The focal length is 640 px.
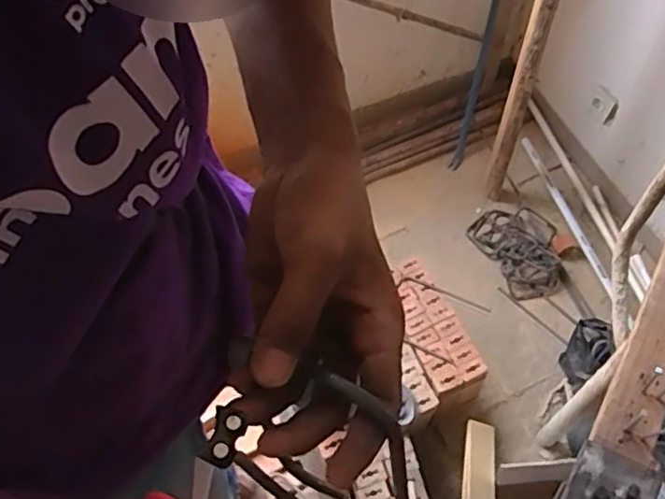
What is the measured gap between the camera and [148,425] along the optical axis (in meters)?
0.517

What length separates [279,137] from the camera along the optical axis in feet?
1.123

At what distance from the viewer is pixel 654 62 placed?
158.5 centimetres

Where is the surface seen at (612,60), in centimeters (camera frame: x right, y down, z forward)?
(75.9, -51.3, 170.9)

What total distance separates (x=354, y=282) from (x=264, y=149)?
0.330 feet

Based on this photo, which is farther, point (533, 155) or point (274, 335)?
point (533, 155)

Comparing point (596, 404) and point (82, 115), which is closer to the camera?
point (82, 115)

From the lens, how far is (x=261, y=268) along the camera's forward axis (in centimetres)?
32.1

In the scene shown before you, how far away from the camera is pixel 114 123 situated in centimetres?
30.4

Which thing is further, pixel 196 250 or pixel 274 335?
pixel 196 250

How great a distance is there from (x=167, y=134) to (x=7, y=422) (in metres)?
0.258

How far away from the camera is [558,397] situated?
5.241 ft

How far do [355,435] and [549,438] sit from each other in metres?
1.428

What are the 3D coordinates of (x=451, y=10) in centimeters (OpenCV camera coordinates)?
(34.0, -68.2, 182.0)

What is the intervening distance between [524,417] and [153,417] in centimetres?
128.8

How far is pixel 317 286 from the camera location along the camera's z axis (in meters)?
0.278

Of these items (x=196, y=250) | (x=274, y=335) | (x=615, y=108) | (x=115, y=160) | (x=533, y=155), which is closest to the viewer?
(x=274, y=335)

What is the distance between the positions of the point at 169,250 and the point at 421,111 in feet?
5.772

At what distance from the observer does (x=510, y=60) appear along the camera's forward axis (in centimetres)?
211.0

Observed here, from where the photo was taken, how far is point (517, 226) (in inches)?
73.46

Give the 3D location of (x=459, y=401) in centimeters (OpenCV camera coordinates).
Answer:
(29.0, 34.7, 145.7)

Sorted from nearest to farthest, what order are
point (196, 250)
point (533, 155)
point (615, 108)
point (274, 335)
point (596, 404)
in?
1. point (274, 335)
2. point (196, 250)
3. point (596, 404)
4. point (615, 108)
5. point (533, 155)

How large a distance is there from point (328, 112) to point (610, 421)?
51.4 cm
